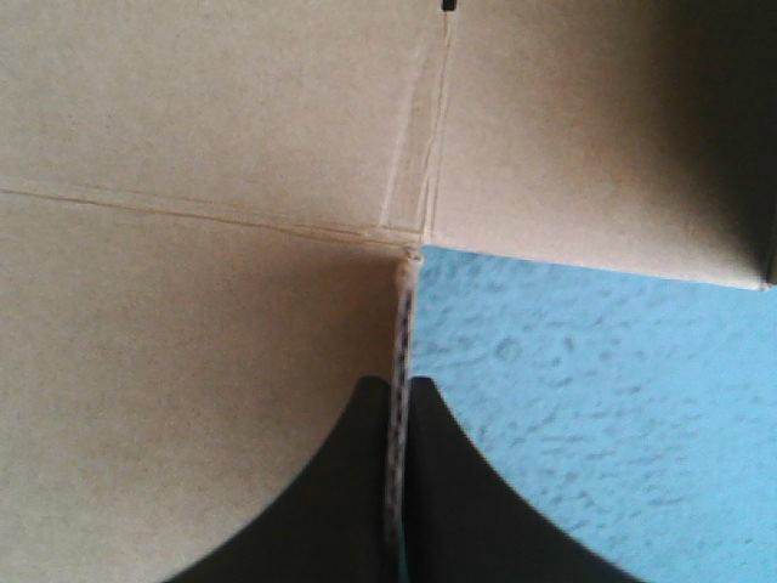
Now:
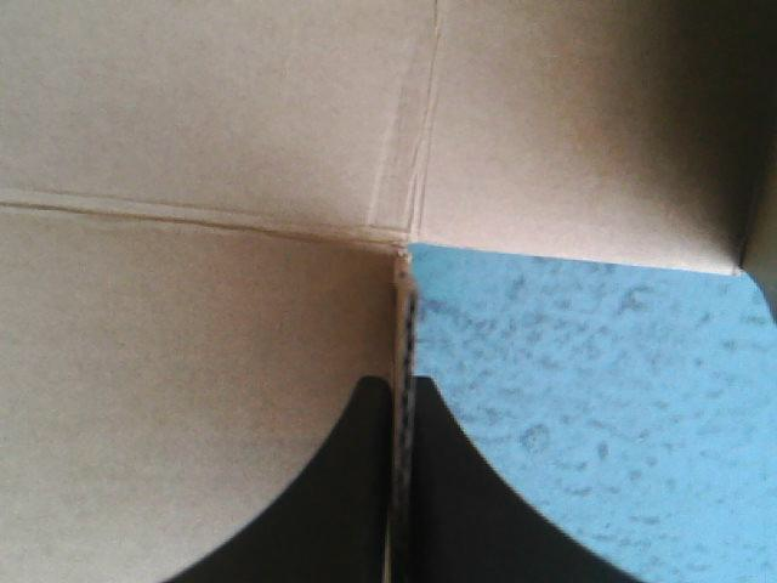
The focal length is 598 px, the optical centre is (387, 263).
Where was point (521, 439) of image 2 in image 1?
[493, 356]
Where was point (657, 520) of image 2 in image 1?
[636, 391]
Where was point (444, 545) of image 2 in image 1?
on the gripper
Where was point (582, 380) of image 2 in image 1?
[527, 294]
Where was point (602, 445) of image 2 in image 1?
[564, 341]
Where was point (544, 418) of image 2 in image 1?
[506, 334]
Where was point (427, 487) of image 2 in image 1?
on the gripper
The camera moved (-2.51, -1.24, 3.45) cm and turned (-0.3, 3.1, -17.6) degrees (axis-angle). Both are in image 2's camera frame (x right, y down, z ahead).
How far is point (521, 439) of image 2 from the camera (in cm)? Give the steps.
Match in image 1: (493, 356)
Lens distortion: small
Corrected for the turn = (493, 356) rotated by (0.3, -3.1, 17.6) degrees = (428, 375)
Shift in x = 428 - 521 = -93 px
Pixels from centre = 428 - 387 = 41 px
Depth = (focal length * move right - pixels from centre * move ahead) / shift = (598 * (-2.51) - 41 * 3.45) / (-93) = (-1500.98 - 141.45) / (-93) = -1642.43 / (-93) = 17.7 cm
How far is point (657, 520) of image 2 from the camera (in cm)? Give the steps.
Match in image 1: (636, 391)
Lens distortion: small
Corrected for the turn = (636, 391) rotated by (0.3, -3.1, 17.6) degrees = (551, 448)
Shift in x = 551 - 657 = -106 px
Pixels from centre = 551 - 387 = 164 px
Depth = (focal length * move right - pixels from centre * move ahead) / shift = (598 * (-2.51) - 164 * 3.45) / (-106) = (-1500.98 - 565.8) / (-106) = -2066.78 / (-106) = 19.5 cm
